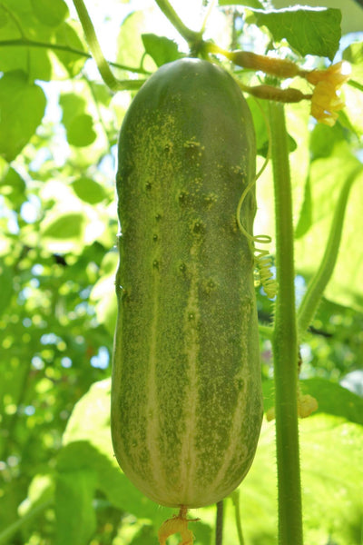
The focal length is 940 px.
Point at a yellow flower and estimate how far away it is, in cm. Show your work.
Location: (328, 91)
Opposite edges: (322, 122), (332, 64)
Span in pixels = √((332 − 322)² + (122 − 64)²) = 59 px
Real span ≈ 1.9 cm
Distance = focal length × real span ÷ span in pixels = 940 × 1.9 ÷ 59 = 30.3 cm
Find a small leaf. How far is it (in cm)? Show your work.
Location: (305, 29)
Opposite edges: (256, 17), (340, 36)
Span in pixels = √((340 − 256)² + (36 − 17)²) = 86 px
Real span ≈ 2.8 cm
Distance = focal length × real span ÷ span in pixels = 940 × 2.8 ÷ 86 = 30.6 cm
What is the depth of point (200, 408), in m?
0.280
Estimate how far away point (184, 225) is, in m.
0.293
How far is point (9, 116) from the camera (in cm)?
40.6
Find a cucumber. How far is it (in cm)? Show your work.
Location: (184, 291)
Opposite edges: (184, 505), (188, 58)
Span in pixels = √((188 − 184)² + (505 − 58)²) = 447 px
Real span ≈ 13.8 cm
Distance = focal length × real span ÷ span in pixels = 940 × 13.8 ÷ 447 = 29.0 cm
